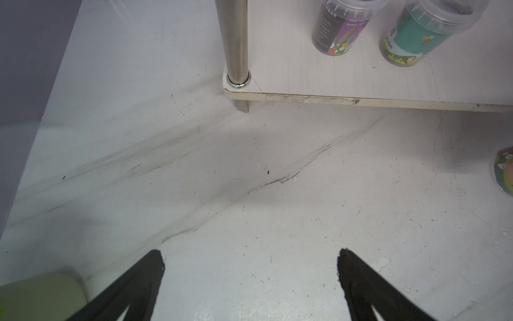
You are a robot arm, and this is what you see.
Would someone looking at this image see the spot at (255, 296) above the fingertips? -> no
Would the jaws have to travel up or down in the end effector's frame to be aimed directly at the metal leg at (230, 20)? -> up
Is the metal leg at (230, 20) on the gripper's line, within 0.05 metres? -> no
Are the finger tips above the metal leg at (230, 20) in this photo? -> no
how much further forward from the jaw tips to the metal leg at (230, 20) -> approximately 12 centimetres
